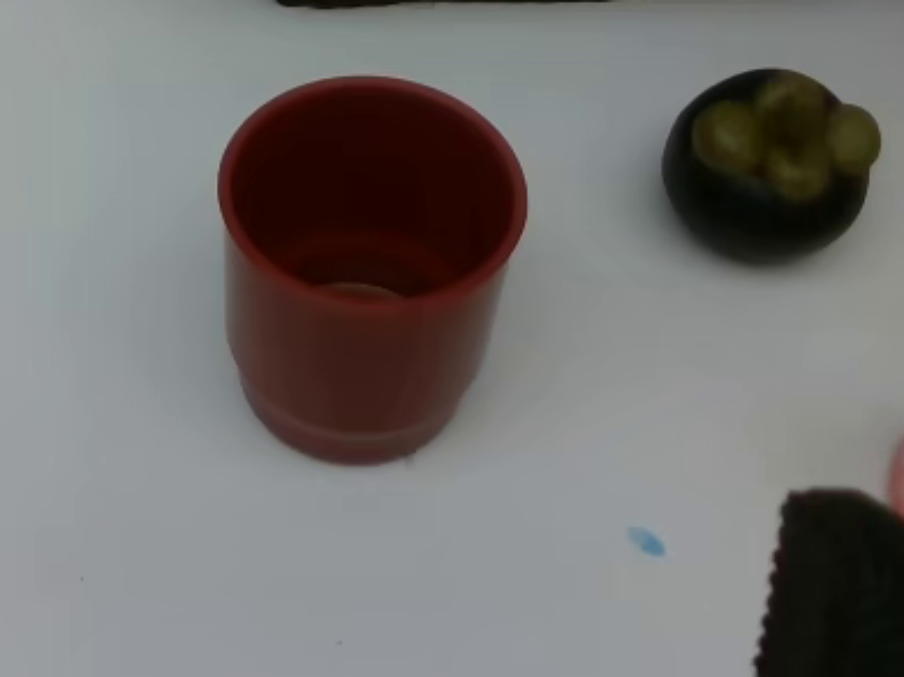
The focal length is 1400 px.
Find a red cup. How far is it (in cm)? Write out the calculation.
Position in the image: (368, 192)
Endpoints: (372, 79), (372, 463)
Size in pixels = 463 - 79 = 384 px
Physical size ≈ 11.0 cm
Depth = focal length · physical size / size in pixels = 1400 · 11.0 / 384 = 40.1 cm
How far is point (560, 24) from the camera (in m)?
0.535
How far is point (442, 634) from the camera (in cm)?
38.1
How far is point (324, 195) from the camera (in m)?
0.417
